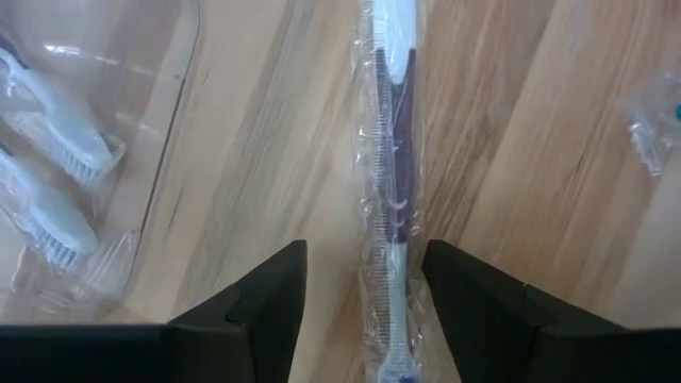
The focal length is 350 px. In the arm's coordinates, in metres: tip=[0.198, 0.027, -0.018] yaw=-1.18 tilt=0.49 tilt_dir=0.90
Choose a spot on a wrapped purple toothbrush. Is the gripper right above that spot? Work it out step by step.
Wrapped purple toothbrush: pixel (391, 202)
Going straight down, the gripper lands at: (374, 254)
Offset right in the image ≈ 0.007 m
Offset up in the image ≈ 0.017 m
Image right, in the arm's axes = (cos(yaw), sin(yaw)) = (cos(-1.18), sin(-1.18)) = (0.381, -0.925)
Image up, in the arm's axes = (-sin(yaw), cos(yaw)) = (0.925, 0.381)
Move = offset right × image right + offset up × image up = 0.007 × (0.381, -0.925) + 0.017 × (0.925, 0.381) = (0.018, 0.000) m
Goal = tip + move = (0.198, 0.027) + (0.018, 0.000) = (0.216, 0.027) m
Distance to move = √(0.018² + 0.000²) = 0.018 m
Lined up (within 0.02 m)? 0.018 < 0.02, so yes
